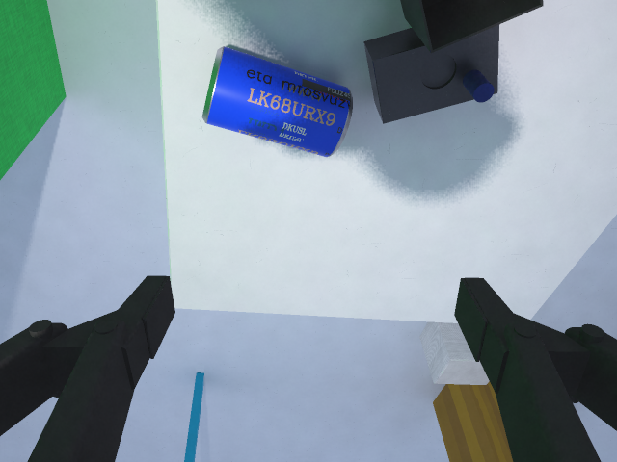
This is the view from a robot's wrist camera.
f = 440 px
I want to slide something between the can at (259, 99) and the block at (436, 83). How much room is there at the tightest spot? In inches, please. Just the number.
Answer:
0.8
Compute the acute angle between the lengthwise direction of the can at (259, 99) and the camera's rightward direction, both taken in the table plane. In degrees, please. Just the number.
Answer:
20
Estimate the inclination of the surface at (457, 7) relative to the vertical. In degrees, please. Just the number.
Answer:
0
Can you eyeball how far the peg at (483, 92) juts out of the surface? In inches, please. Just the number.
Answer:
1.1
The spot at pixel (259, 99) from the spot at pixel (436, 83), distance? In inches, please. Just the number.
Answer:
6.1
